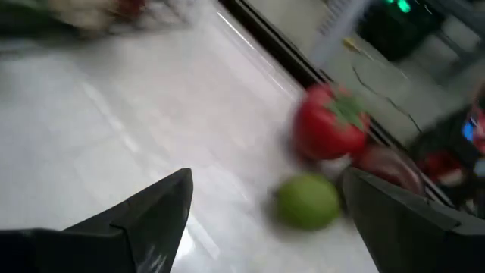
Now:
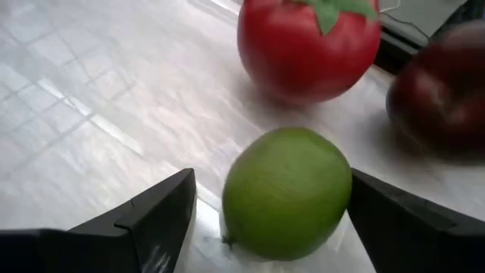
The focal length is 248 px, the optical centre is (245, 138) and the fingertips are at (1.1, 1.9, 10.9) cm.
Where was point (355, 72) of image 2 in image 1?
[346, 151]
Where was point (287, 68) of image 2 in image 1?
[315, 138]
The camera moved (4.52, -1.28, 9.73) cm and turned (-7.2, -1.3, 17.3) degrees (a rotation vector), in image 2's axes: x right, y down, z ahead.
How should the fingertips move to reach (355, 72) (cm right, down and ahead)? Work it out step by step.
Same point in image 1: (346, 151)
Lens distortion: small
Corrected for the turn = (346, 151) rotated by (7.2, 1.3, -17.3) degrees = (348, 88)
Shift in y = 88 − 72 = 16 px
Pixels from centre = 88 − 138 = -50 px
Depth = (focal length × move down − pixels from centre × move ahead) ÷ shift = (248 × (-1.28) − (-50) × 9.73) ÷ 16 = (-317.44 − (-486.5)) ÷ 16 = 169.06 ÷ 16 = 10.6 cm
Right of the camera = (x − centre x) × depth ÷ focal length = (355 − 245) × 10.6 ÷ 248 = 4.7 cm
Down from the camera = (y − centre y) × depth ÷ focal length = (72 − 138) × 10.6 ÷ 248 = -2.8 cm
From the fingertips = (right, down, depth) − fingertips = (4.7, -2.8, 10.6) − (1.1, 1.9, 10.9) = (3.6, -4.7, -0.3) cm
If I closed now, would that point be between the fingertips? no
